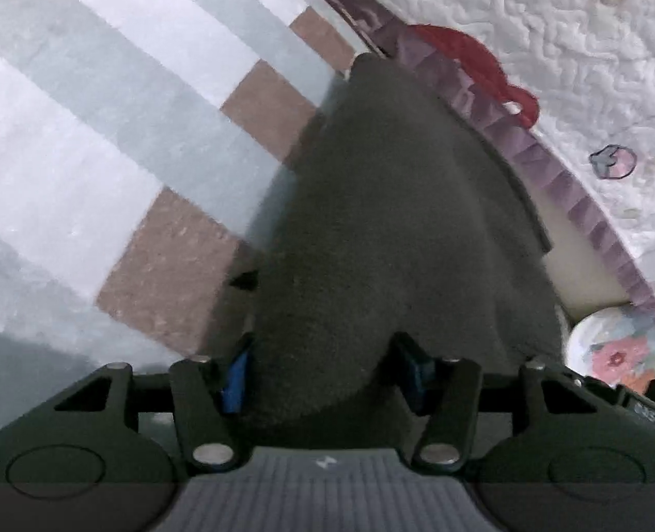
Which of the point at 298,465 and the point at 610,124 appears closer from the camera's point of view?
the point at 298,465

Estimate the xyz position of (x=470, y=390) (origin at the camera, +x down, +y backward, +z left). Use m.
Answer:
(0.030, -0.083, -0.034)

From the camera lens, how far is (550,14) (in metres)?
0.276

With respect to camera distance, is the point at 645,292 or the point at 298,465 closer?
the point at 298,465

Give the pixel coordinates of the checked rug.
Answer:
(61,129)

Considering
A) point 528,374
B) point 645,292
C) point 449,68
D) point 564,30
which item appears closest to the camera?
point 528,374

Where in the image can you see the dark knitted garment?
[402, 243]

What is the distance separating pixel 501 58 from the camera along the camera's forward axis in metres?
0.333

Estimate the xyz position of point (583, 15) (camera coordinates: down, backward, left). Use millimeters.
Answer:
(-255, -260, -262)

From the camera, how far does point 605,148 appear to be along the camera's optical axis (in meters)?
0.354

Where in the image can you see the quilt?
(604, 62)

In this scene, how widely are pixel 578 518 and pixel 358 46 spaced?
423mm

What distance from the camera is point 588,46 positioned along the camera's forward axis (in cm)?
28.2

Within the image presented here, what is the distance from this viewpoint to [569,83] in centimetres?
32.2

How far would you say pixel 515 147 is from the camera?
413mm

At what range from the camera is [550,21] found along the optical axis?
0.281 meters

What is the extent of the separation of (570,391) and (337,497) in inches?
2.61

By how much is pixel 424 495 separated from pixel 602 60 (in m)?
0.445

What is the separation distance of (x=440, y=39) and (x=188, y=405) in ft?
1.339

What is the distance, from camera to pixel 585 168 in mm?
389
